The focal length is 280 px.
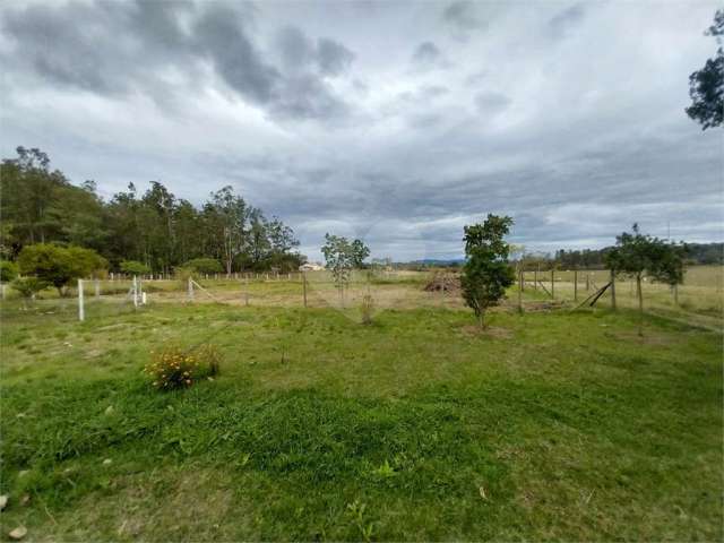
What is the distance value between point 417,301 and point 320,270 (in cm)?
525

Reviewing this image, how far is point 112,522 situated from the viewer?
1691 mm

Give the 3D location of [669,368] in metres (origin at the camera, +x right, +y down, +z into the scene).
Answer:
(4.28, 1.35, 3.93)

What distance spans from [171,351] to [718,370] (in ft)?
24.2

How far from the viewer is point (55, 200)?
35.1 m

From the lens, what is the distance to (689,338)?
532 cm

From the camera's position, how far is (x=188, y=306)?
10414 millimetres

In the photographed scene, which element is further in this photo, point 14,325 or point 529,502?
point 14,325

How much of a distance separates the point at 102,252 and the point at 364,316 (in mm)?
45082

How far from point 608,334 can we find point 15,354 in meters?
10.9

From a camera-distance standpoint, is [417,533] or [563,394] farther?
[563,394]

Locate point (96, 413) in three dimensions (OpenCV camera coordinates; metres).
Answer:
(-2.65, 1.42, 2.82)

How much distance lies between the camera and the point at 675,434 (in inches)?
96.2

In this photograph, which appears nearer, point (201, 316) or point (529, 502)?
point (529, 502)

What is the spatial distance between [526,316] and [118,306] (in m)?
13.6

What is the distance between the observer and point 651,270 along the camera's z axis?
578 centimetres

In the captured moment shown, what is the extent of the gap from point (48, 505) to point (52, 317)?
29.8ft

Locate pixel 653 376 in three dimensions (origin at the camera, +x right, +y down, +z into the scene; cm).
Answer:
(380, 136, 368)

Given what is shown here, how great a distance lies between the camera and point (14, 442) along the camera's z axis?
7.63 feet

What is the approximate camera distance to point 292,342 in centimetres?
543

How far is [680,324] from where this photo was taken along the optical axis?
254 inches

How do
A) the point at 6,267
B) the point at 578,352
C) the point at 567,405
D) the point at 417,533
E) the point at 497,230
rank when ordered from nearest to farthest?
the point at 417,533
the point at 567,405
the point at 578,352
the point at 497,230
the point at 6,267

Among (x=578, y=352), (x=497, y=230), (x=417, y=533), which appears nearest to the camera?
(x=417, y=533)
